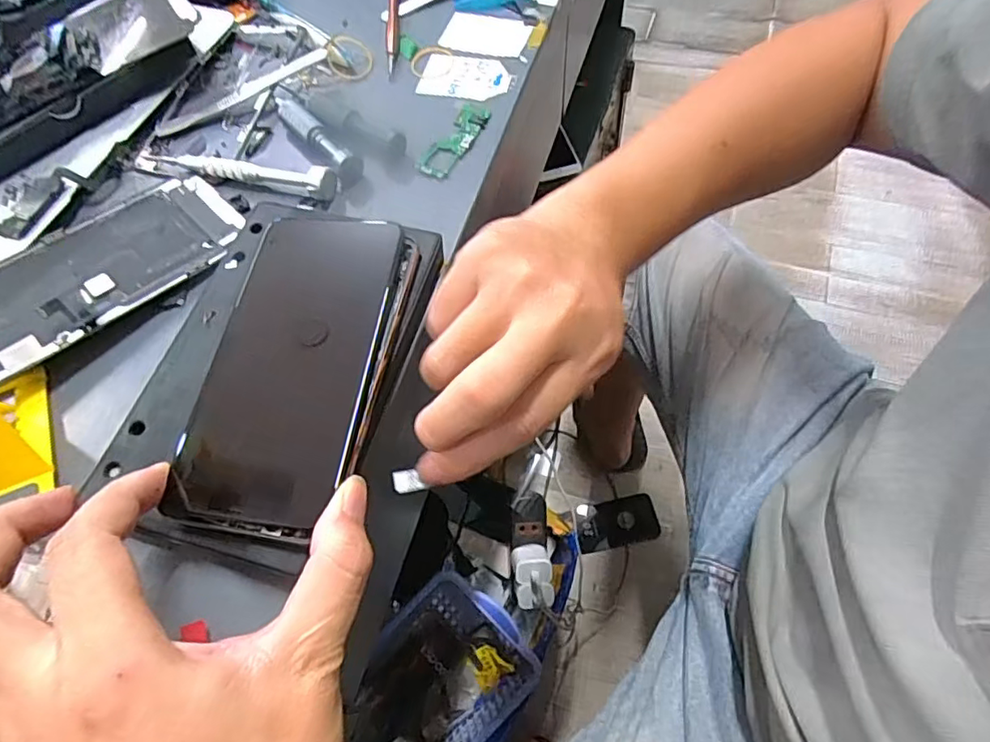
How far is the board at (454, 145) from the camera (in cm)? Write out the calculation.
Opposite edges: (483, 106), (427, 176)
Actual span across the view ≈ 5.5 cm
Span in the image = √((483 - 427)² + (176 - 106)²) = 90 px
Focal length ≈ 560 px
Distance = focal length · actual span / span in the image = 560 · 5.5 / 90 = 34.2 cm
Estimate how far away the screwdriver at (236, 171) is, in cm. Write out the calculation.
Opposite edges: (136, 166), (338, 184)
Actual span across the view ≈ 12.1 cm
Span in the image = √((338 - 136)² + (184 - 166)²) = 203 px
Distance = focal length · actual span / span in the image = 560 · 12.1 / 203 = 33.4 cm
